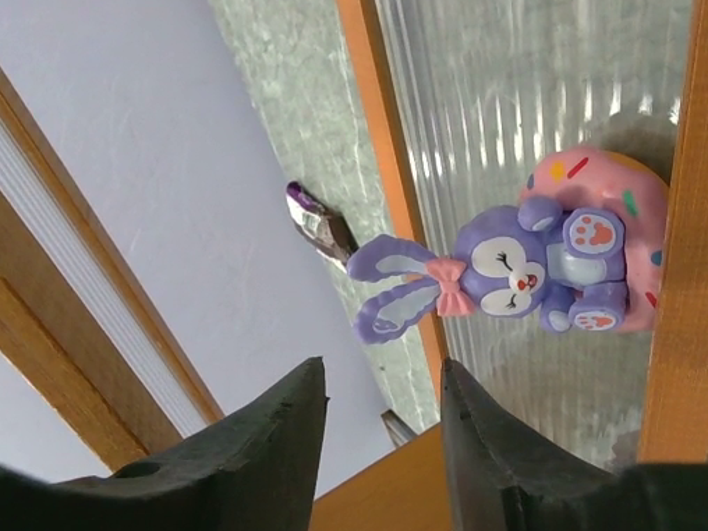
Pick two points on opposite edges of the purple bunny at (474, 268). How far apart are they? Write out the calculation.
Real size ≈ 8.1 cm
Edges: (349, 275), (623, 260)
Apparent size = √((623 - 349)² + (275 - 260)²) = 274 px
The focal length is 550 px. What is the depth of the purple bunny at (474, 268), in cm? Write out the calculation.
Depth = focal length · real size / apparent size = 550 · 8.1 / 274 = 16.3 cm
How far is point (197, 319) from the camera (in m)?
0.620
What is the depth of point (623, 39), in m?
0.146
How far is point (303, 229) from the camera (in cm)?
52.1
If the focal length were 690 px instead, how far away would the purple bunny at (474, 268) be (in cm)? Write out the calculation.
Depth = focal length · real size / apparent size = 690 · 8.1 / 274 = 20.4 cm
